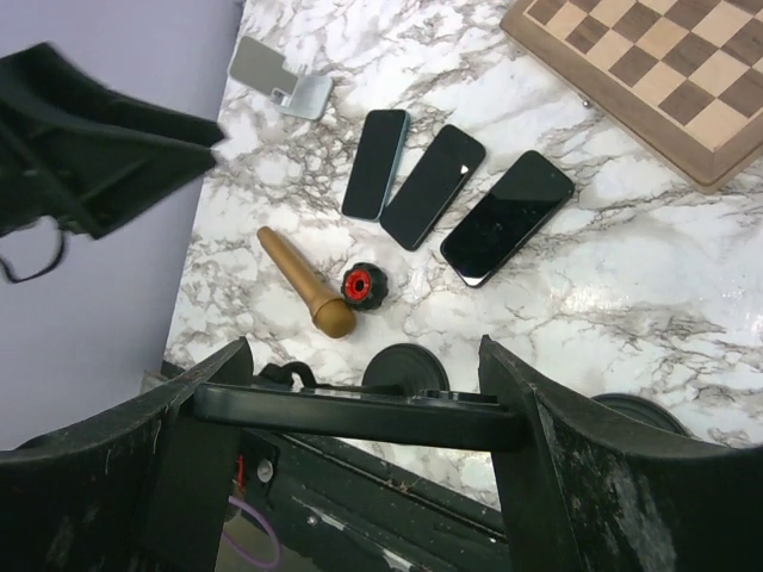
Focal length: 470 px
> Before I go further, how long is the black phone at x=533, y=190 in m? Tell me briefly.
close to 0.145 m
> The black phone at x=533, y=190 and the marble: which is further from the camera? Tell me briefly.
The black phone, I'd say.
